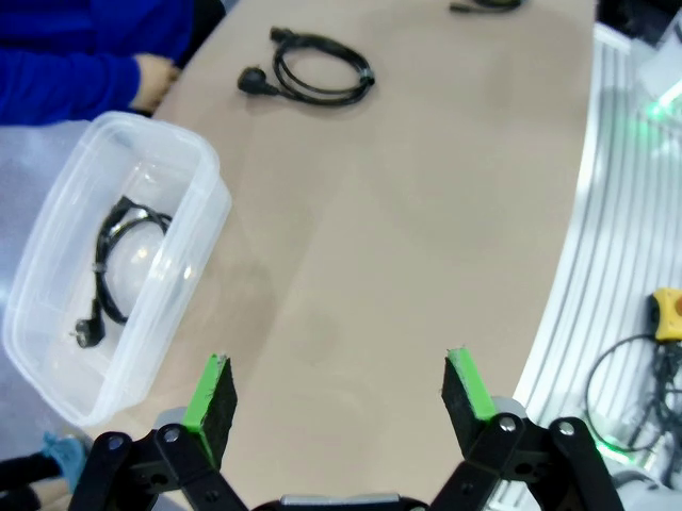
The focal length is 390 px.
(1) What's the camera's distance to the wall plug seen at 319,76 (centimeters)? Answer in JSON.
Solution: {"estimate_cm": 49.2}
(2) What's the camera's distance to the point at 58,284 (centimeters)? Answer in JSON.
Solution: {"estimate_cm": 41.8}
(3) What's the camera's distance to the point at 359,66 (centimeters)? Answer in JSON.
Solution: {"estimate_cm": 47.8}
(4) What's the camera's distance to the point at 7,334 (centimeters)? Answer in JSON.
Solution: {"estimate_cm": 34.8}
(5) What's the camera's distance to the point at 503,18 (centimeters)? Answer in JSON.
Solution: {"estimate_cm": 48.5}
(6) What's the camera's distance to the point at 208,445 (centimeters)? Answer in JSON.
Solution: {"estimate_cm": 10.0}
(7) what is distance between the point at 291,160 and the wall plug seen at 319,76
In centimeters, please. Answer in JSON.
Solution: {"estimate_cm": 13.7}
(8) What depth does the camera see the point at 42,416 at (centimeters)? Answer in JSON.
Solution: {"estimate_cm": 136.6}
